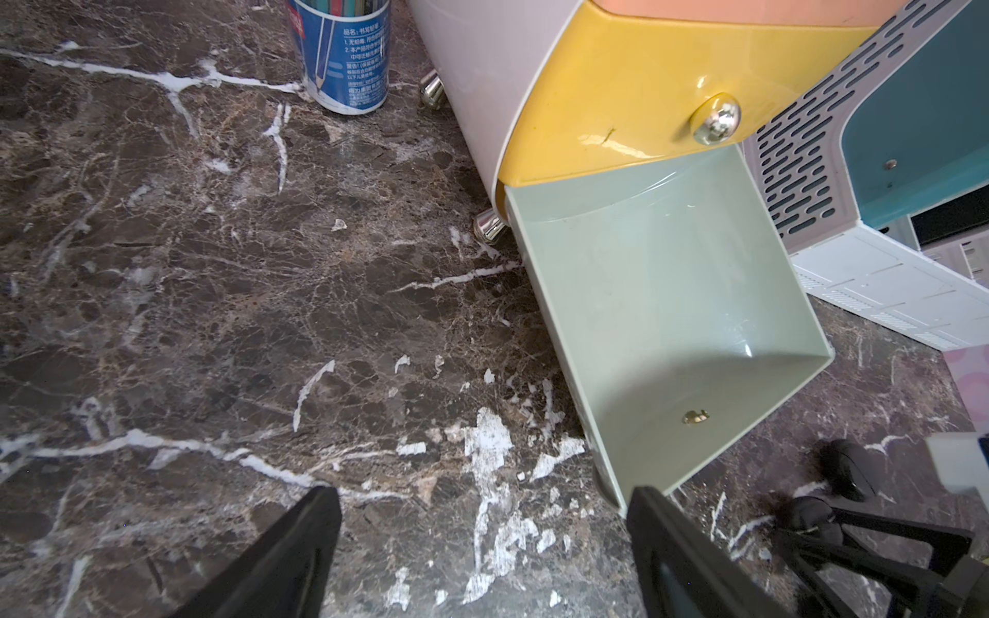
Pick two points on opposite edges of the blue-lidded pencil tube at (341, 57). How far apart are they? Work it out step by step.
Real size: about 6.1 cm
Opposite edges: (297, 57), (388, 57)
Apparent size = 388 - 297 = 91 px
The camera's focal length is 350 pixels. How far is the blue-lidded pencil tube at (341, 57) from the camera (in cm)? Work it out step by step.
Distance = focal length * real size / apparent size = 350 * 6.1 / 91 = 23.5 cm
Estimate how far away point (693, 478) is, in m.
0.276
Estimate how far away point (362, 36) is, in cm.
22.0
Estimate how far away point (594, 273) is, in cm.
28.1
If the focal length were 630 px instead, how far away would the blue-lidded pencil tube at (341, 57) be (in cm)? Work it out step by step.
Distance = focal length * real size / apparent size = 630 * 6.1 / 91 = 42.2 cm
